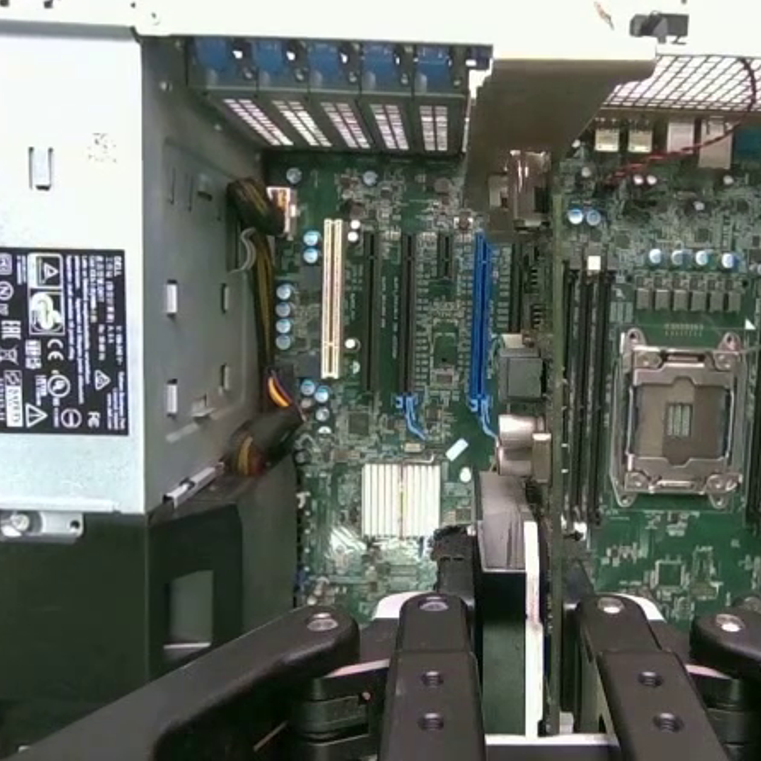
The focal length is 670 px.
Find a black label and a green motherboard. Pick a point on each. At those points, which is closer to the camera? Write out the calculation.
Black label: pixel (52, 340), depth ≈ 22.9 cm
Green motherboard: pixel (437, 386), depth ≈ 37.9 cm
Depths: 22.9 < 37.9
Closer to the camera: black label
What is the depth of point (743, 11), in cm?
22.3
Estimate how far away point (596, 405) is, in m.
0.379
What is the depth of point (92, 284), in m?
0.229
